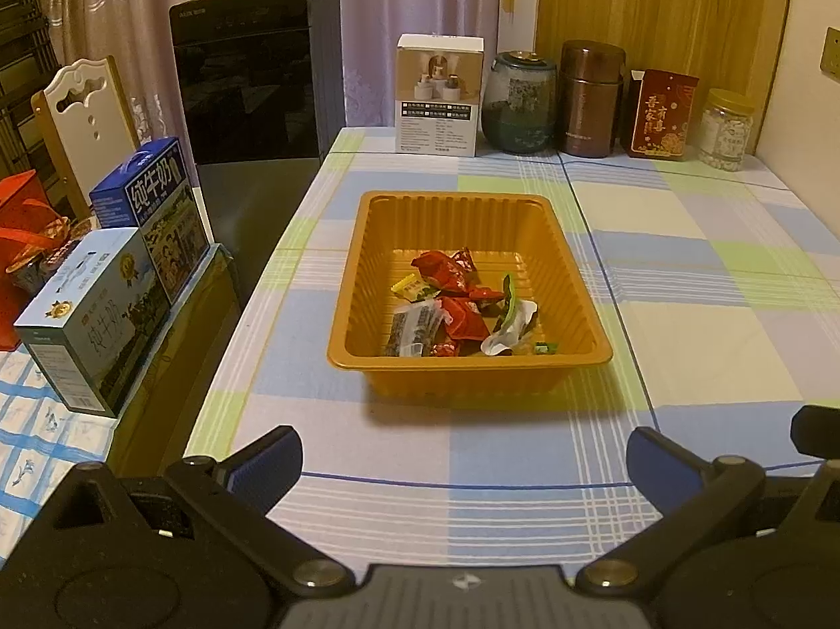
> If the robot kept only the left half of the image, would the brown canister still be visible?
no
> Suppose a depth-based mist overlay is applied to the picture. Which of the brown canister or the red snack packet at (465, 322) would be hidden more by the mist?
the brown canister
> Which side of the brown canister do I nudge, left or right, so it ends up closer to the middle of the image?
right
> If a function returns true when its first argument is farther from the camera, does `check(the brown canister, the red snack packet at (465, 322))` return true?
yes
